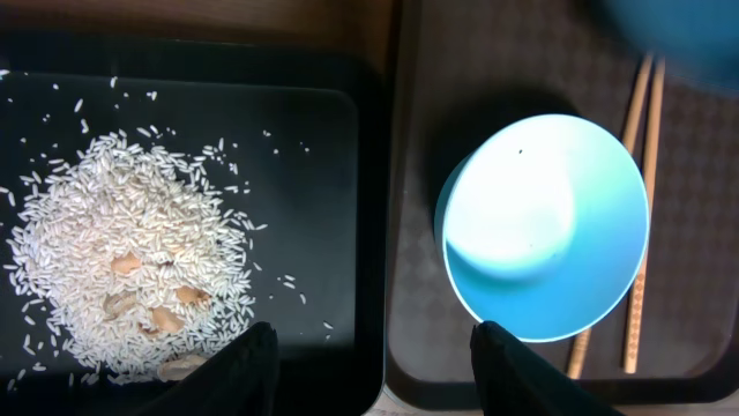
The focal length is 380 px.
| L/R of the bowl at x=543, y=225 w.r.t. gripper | Right. |
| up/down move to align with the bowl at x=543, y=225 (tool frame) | Down: 1.8 inches. |
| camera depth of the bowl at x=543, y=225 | 9.6 inches. |
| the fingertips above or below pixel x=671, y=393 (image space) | Above. |
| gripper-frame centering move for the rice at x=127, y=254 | Left: 5.0 inches, down: 1.4 inches. |
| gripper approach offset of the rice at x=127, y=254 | 3.7 inches. |
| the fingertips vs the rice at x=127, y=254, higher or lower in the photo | Lower. |
